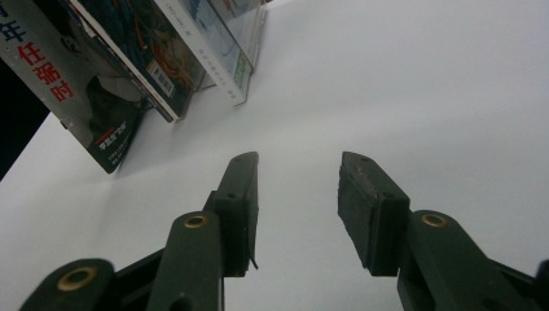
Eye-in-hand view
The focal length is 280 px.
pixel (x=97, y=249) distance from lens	27.6 centimeters
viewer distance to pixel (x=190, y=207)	24.9 centimeters
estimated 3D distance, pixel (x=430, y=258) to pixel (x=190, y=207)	22.1 centimeters
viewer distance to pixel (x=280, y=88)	28.5 centimeters
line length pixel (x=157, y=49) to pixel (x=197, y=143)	11.1 centimeters
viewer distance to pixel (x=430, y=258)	5.7 centimeters
